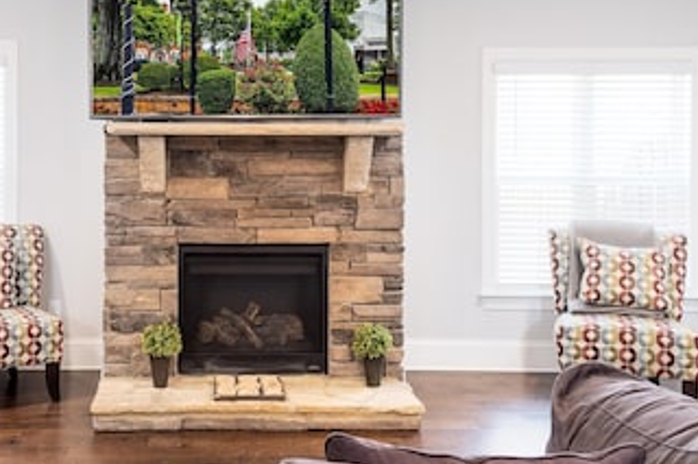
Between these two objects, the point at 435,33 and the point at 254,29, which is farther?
the point at 435,33

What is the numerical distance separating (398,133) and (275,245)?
0.91 m

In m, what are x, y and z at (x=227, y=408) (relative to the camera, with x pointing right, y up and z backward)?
(-0.61, -0.87, -3.85)

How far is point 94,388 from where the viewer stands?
437 centimetres

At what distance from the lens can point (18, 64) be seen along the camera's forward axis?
14.7 ft

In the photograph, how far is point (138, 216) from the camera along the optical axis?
413cm

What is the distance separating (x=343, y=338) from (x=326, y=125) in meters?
1.19

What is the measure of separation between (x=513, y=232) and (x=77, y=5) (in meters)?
3.12

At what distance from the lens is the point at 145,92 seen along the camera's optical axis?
394 centimetres

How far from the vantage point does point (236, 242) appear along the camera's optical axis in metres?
4.26

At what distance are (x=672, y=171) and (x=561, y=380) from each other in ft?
12.0

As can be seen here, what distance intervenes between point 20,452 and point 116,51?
6.73ft

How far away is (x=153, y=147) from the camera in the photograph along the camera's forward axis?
3974mm

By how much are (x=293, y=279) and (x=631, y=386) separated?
9.16ft

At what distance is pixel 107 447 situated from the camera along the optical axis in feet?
11.7

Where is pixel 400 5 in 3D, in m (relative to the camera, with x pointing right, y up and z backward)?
(0.26, 1.21, -4.05)

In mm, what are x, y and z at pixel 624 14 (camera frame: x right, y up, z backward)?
(1716, 1390, -5028)

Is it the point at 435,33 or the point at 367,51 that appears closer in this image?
the point at 367,51

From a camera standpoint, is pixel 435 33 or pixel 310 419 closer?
pixel 310 419

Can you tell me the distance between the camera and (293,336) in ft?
14.6

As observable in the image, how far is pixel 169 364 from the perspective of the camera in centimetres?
405
